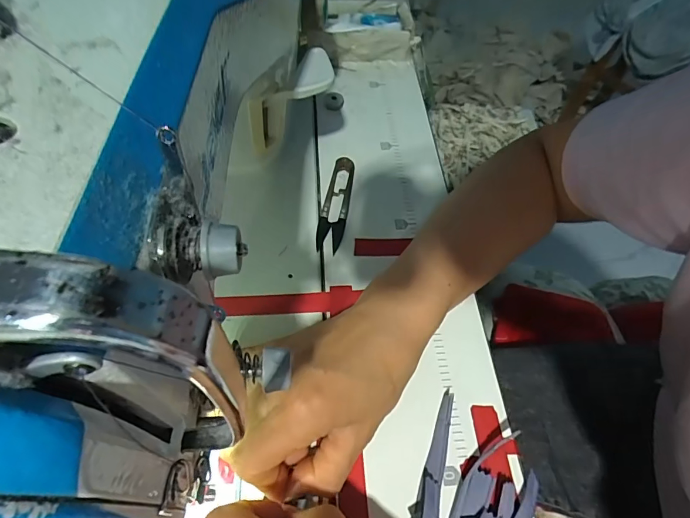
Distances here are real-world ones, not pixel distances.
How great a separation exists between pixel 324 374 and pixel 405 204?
20.7cm

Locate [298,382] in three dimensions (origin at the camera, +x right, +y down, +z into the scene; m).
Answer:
(-0.024, 0.063, 0.209)

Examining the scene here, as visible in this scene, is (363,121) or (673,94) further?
(363,121)

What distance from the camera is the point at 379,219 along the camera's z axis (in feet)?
1.183

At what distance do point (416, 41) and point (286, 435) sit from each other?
44.6 cm

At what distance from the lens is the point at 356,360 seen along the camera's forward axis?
0.220 meters

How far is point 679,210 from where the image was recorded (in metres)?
0.255

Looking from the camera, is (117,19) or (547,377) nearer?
(117,19)

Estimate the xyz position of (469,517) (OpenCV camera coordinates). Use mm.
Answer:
(73, 152, 241)

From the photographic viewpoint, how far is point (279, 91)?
0.992 ft

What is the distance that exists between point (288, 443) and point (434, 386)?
0.123m

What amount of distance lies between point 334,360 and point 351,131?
269 mm

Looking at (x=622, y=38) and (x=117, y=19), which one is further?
(x=622, y=38)

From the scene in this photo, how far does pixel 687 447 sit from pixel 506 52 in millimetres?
2114

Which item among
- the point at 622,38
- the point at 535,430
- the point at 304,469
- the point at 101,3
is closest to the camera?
the point at 304,469

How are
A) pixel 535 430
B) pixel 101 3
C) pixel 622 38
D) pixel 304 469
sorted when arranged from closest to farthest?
pixel 304 469 → pixel 101 3 → pixel 535 430 → pixel 622 38

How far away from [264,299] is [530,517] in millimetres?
223

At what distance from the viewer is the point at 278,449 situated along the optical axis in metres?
0.203

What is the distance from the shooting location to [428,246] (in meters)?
0.294

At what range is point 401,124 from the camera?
1.410 ft

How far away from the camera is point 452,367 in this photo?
294mm

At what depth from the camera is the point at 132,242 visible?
9.4 cm

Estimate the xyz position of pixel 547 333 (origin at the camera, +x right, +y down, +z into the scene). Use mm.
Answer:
(280, 103, 566)
